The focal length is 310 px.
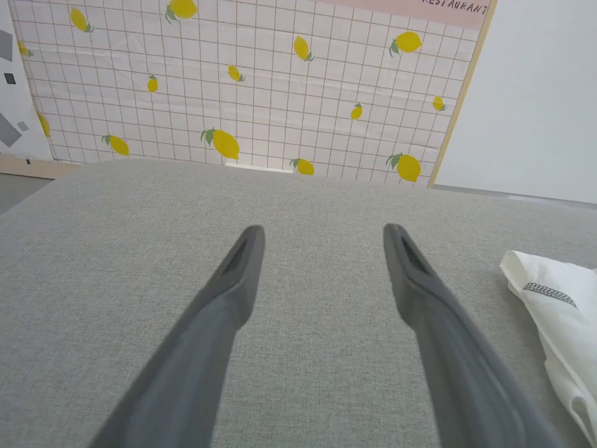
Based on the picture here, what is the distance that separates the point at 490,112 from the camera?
1.016 m

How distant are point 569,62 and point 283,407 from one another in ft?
4.345

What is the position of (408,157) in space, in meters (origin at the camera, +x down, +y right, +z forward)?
(-0.217, 0.355, 0.956)

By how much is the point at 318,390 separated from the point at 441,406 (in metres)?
0.157

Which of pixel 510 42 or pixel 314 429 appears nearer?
pixel 314 429

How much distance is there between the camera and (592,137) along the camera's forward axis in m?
1.041

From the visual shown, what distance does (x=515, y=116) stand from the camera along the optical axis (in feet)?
3.341

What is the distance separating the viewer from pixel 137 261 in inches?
11.12

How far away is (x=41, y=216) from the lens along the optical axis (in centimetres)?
33.9

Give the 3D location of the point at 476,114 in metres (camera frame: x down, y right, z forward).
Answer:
(-0.386, 0.628, 1.023)

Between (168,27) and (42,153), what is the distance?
638 millimetres

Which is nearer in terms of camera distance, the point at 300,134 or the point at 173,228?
the point at 173,228

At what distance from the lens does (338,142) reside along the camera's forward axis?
0.943 metres

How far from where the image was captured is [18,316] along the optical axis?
0.229 metres

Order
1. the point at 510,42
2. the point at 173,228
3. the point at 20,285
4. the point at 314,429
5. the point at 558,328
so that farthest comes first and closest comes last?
the point at 510,42
the point at 173,228
the point at 20,285
the point at 558,328
the point at 314,429

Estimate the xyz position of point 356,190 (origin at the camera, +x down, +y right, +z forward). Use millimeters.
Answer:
(-49, 84, 432)

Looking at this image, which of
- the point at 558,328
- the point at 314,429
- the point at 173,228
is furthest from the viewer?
the point at 173,228

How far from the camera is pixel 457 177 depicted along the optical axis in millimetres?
1159

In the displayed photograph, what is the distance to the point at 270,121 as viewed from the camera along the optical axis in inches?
36.20

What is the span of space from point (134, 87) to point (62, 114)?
0.267 metres

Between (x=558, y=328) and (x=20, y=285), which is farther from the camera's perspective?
(x=20, y=285)

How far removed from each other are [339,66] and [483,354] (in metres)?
0.893

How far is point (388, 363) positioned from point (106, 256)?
261 mm
